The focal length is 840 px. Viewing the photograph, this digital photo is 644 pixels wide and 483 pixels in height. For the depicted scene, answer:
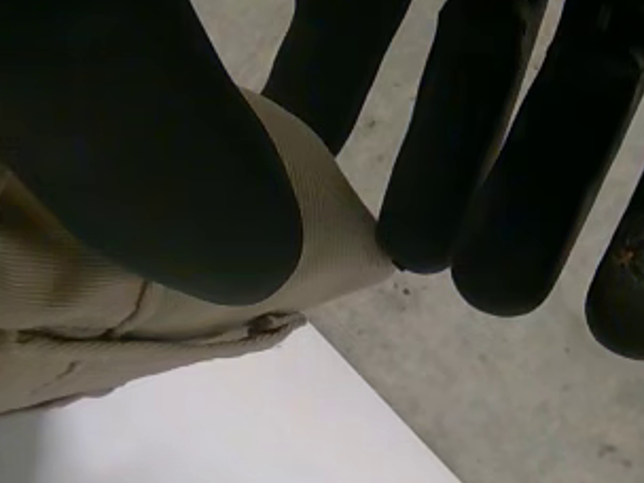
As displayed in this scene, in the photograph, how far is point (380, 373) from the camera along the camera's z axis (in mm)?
687

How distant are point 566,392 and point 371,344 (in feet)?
0.53

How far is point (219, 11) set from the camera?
71.0cm

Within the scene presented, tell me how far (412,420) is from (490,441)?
0.07 metres

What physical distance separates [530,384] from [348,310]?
0.524 feet

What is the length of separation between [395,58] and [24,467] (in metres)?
0.43

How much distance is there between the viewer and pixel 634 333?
0.11 meters

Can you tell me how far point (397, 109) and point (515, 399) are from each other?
9.74 inches

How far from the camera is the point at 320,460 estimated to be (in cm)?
53.1

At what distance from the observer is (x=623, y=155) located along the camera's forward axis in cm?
61.0

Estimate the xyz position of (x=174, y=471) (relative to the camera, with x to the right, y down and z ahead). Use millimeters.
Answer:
(-74, 116, 418)

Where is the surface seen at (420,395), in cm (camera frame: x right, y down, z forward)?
(8.1, 12.6, 67.6)

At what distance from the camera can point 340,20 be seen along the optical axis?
15.7 centimetres

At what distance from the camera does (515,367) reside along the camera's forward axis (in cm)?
64.8

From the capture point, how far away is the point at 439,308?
0.67 metres

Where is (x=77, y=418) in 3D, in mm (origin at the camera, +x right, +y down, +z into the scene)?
(-116, 84, 398)

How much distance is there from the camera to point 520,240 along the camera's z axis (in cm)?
12.9
